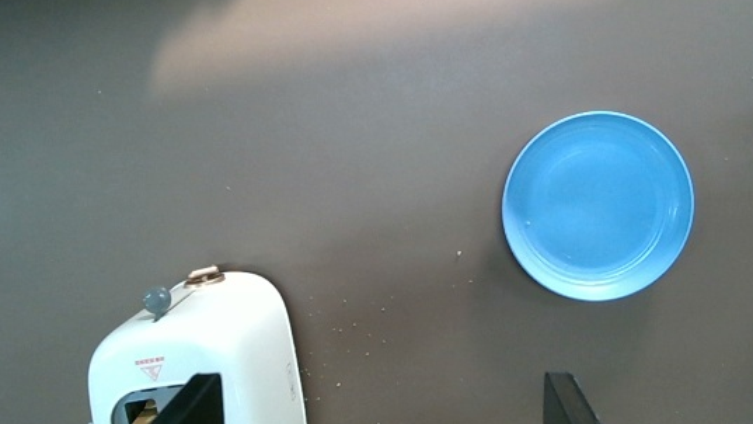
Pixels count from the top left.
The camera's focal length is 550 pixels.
Q: How wide is the blue plate seen at (596, 204) from the gripper's point of view?
(A) 19.7cm (B) 10.6cm
A: A
Q: farther from camera: the blue plate seen at (596, 204) or the white toaster seen at (241, 371)?
(A) the blue plate (B) the white toaster
A: A
Q: Between the white toaster seen at (241, 371) and the blue plate seen at (596, 204), what's the distance?
(A) 18.3cm (B) 26.5cm (C) 55.3cm (D) 38.2cm
A: D
